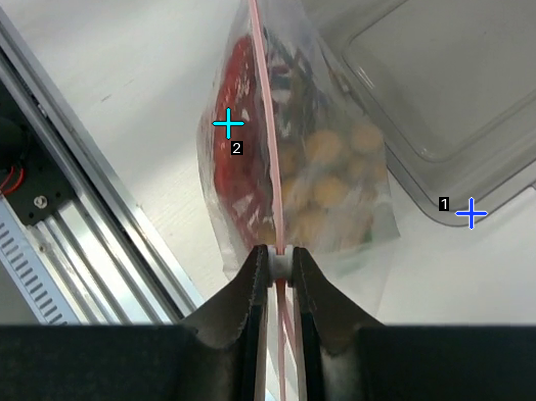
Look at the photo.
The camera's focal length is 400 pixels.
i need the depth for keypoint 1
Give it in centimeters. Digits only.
35.3
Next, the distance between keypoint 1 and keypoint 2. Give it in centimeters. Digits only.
27.2
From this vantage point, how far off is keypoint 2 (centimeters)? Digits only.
17.6
